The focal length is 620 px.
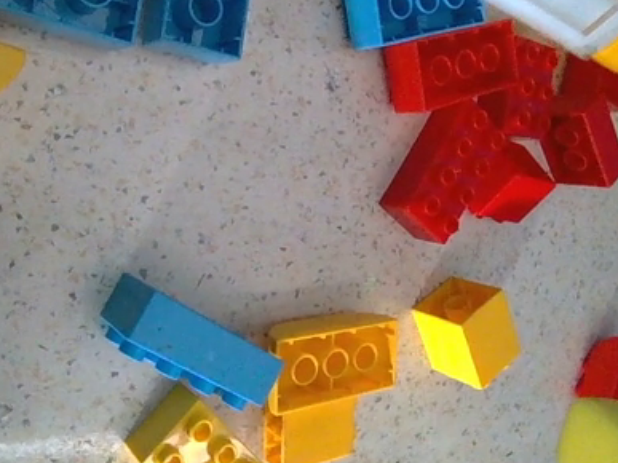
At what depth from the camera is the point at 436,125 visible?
0.987 ft

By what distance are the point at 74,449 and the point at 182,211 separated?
0.10 meters

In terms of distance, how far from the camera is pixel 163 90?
22.9 centimetres

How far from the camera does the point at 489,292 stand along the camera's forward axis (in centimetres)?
31.1

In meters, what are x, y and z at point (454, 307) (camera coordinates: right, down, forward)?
(0.069, 0.036, 0.310)

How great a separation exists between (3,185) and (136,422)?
0.11 m

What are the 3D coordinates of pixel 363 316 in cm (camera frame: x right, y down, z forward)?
(2.3, 3.8, 28.4)

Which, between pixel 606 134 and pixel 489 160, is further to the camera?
pixel 606 134

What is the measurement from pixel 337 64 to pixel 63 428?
187mm

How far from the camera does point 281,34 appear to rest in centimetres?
25.6

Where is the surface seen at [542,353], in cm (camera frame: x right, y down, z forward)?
(13.7, 7.2, 38.9)

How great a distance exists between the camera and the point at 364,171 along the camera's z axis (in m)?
0.29

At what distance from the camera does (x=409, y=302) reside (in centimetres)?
32.0

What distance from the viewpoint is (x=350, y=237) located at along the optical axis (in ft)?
0.96

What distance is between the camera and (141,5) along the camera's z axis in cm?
19.6

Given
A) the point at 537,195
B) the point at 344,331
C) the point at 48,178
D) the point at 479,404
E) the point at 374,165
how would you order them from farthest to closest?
the point at 479,404
the point at 537,195
the point at 374,165
the point at 344,331
the point at 48,178

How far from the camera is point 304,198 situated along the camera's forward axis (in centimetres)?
27.4

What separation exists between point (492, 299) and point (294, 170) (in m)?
0.12

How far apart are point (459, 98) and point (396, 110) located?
28mm

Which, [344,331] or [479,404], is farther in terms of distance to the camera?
[479,404]

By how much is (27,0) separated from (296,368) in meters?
0.17

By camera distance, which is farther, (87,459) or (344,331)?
(344,331)

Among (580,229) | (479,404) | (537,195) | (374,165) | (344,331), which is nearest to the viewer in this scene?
(344,331)
